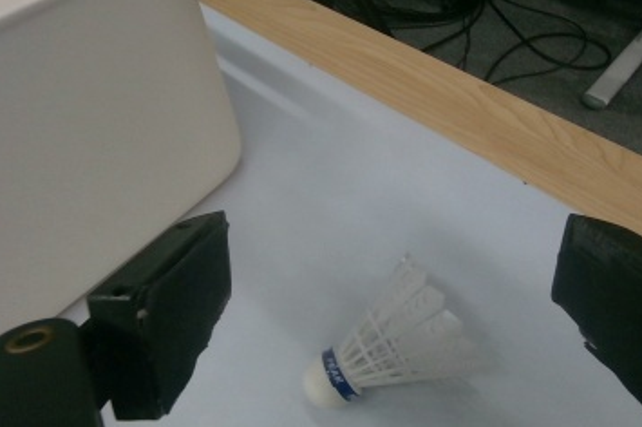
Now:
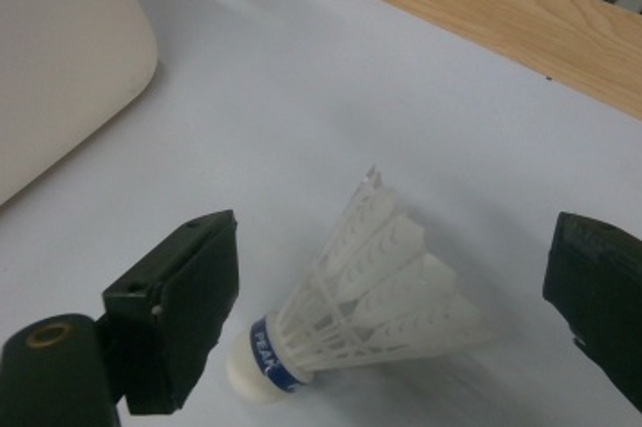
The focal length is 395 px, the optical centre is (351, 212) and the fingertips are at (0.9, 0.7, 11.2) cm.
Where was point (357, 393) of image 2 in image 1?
[390, 407]
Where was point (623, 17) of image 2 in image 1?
[580, 134]
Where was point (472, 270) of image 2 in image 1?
[473, 322]
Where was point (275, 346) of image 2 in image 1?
[341, 367]
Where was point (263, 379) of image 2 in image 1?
[332, 390]
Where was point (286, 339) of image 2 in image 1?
[348, 363]
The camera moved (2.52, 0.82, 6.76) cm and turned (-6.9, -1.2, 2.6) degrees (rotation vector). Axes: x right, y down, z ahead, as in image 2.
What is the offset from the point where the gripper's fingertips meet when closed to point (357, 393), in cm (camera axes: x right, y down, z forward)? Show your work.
Same point in image 1: (390, 407)
Lens distortion: small
Without the rotation = (390, 407) rotated by (6.9, 1.2, -2.6) degrees = (404, 349)
Shift in x = 404 - 357 = 47 px
Pixels from centre = 404 - 351 = 53 px
Depth = (focal length · move right - pixels from centre · move ahead) / shift = (395 · 2.52 - 53 · 6.76) / 47 = (995.4 - 358.28) / 47 = 637.12 / 47 = 13.6 cm
Right of the camera = (x - centre x) · depth / focal length = (357 - 351) · 13.6 / 395 = 0.2 cm
Down from the camera = (y - centre y) · depth / focal length = (393 - 212) · 13.6 / 395 = 6.2 cm
Offset = (right, down, depth) - fingertips = (0.2, 6.2, 13.6) - (0.9, 0.7, 11.2) = (-0.7, 5.5, 2.4) cm
Between the fingers? no
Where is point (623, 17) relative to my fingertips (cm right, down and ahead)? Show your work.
Same point in image 1: (580, 134)
Lens distortion: small
Without the rotation = (580, 134) rotated by (6.9, 1.2, -2.6) degrees = (594, 71)
Shift in y = 71 - 17 = 54 px
Pixels from centre = 71 - 212 = -141 px
Depth = (focal length · move down - pixels from centre · move ahead) / shift = (395 · 0.82 - (-141) · 6.76) / 54 = (323.9 - (-953.16)) / 54 = 1277.06 / 54 = 23.6 cm
Right of the camera ≈ 16.4 cm
Down from the camera ≈ -11.8 cm
Offset = (right, down, depth) - fingertips = (16.4, -11.8, 23.6) - (0.9, 0.7, 11.2) = (15.5, -12.5, 12.4) cm
Between the fingers? no
